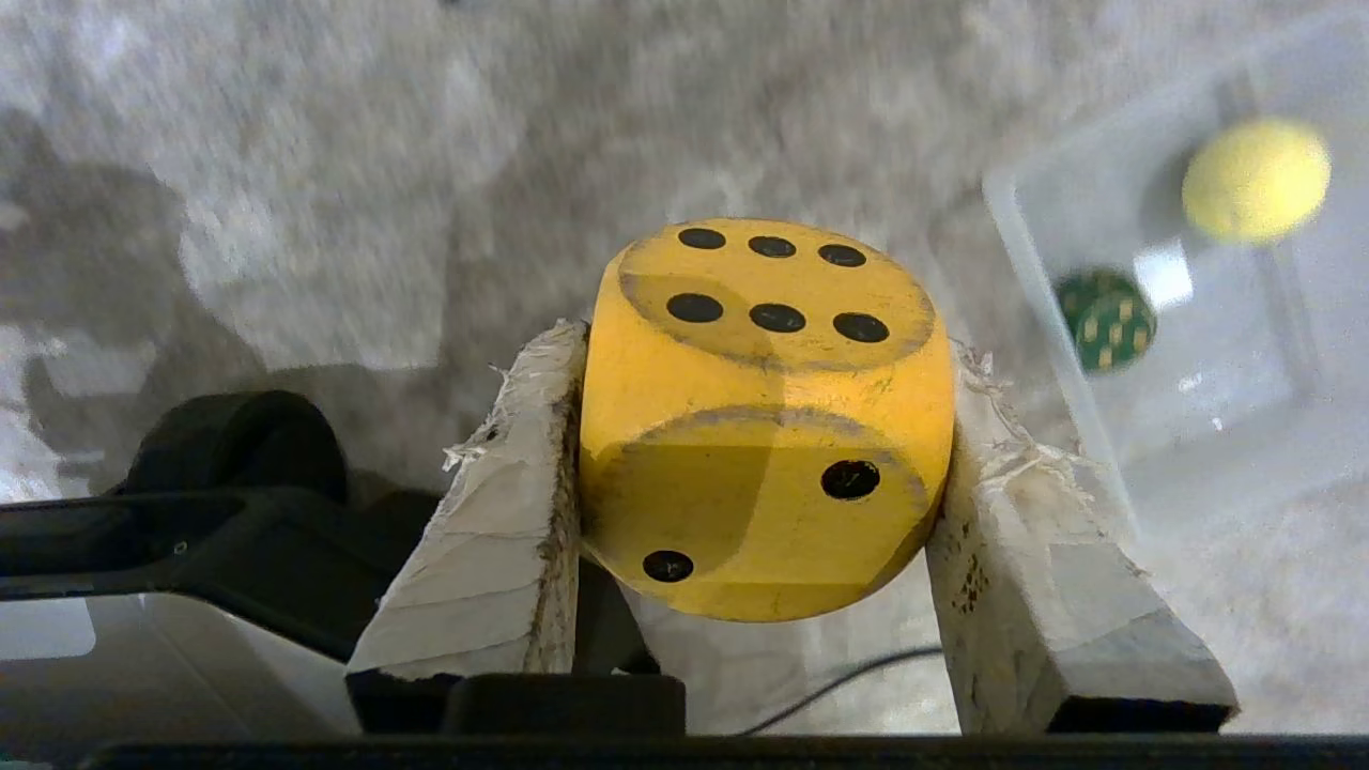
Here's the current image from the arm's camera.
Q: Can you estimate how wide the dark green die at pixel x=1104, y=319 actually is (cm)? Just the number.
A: 4.8
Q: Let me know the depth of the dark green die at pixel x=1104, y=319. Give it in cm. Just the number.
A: 40.8
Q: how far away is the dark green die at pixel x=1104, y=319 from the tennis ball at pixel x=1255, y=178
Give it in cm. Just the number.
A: 10.1
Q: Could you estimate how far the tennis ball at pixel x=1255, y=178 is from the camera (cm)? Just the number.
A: 37.2
